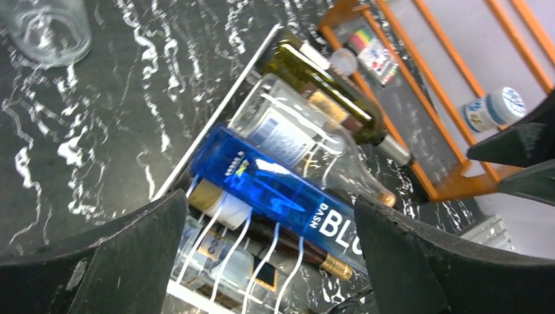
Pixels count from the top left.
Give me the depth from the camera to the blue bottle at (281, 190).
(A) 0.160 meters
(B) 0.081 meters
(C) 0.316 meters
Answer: C
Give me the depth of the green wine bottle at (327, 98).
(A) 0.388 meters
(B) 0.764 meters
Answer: A
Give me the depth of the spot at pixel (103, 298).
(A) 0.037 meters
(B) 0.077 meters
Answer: B
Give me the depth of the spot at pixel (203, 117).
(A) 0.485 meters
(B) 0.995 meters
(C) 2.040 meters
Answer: A
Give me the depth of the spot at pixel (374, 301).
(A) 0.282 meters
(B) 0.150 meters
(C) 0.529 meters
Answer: C
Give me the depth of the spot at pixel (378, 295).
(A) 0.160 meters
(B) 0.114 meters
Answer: B
